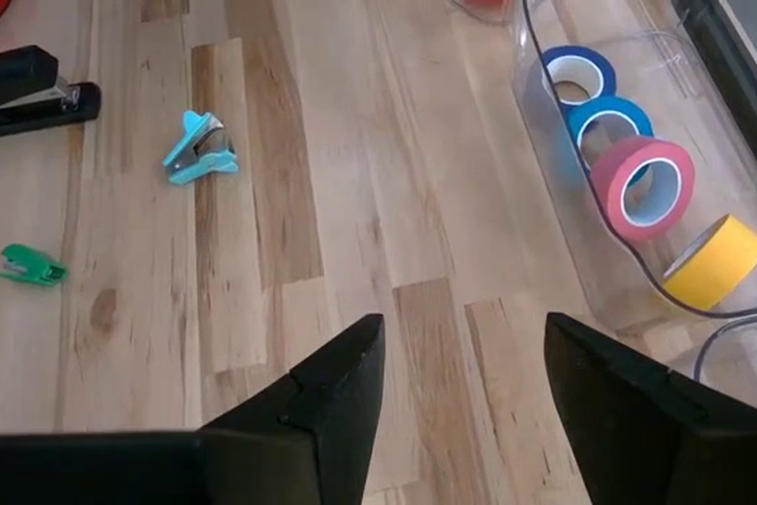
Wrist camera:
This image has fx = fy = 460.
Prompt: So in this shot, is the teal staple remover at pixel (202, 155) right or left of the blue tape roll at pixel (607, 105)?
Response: left

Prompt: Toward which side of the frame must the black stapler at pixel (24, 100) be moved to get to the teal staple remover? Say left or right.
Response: right

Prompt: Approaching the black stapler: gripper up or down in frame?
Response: up

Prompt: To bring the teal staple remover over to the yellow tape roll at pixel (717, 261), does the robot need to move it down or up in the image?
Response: down

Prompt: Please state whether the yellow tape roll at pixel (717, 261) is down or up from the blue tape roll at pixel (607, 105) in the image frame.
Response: down

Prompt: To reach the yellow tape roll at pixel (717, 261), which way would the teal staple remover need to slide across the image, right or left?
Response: right

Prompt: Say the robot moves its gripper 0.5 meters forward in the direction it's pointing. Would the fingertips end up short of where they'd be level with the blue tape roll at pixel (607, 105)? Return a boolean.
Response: false

